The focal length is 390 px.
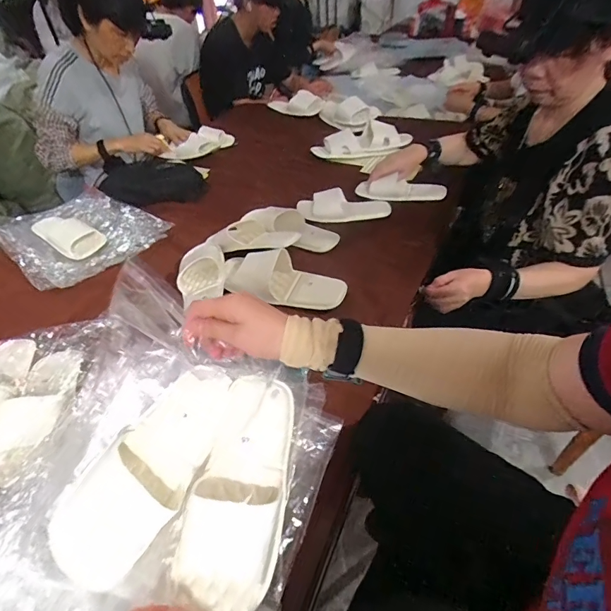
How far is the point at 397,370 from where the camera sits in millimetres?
412

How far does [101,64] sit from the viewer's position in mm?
1231

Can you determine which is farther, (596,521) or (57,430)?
(57,430)

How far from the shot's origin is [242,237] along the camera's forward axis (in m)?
0.893

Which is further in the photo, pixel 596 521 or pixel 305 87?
pixel 305 87

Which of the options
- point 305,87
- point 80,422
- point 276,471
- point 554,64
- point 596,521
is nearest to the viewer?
point 596,521

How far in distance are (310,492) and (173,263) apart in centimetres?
63.7

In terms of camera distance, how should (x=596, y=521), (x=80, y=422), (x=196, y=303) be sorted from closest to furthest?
1. (x=596, y=521)
2. (x=196, y=303)
3. (x=80, y=422)

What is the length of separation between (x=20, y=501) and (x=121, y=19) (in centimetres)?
124.7

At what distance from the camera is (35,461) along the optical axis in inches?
18.97

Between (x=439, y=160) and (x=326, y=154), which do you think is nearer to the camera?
(x=439, y=160)

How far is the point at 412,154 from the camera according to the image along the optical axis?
106.6 cm

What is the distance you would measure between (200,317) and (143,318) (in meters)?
0.066

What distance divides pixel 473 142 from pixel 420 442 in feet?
2.928

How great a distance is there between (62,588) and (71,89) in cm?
132.8

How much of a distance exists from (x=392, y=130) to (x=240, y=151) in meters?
0.488

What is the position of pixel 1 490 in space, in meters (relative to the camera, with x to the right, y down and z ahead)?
(-0.353, 0.215, 0.456)

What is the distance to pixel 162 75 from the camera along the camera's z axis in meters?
2.128

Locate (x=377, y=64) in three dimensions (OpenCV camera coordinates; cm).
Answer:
(43.6, -145.2, 236.8)

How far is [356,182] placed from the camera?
1.104m

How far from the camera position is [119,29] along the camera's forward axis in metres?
1.127

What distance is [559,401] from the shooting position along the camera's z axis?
1.105ft

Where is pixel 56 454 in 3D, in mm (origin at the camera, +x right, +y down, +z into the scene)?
(-313, 187, 493)
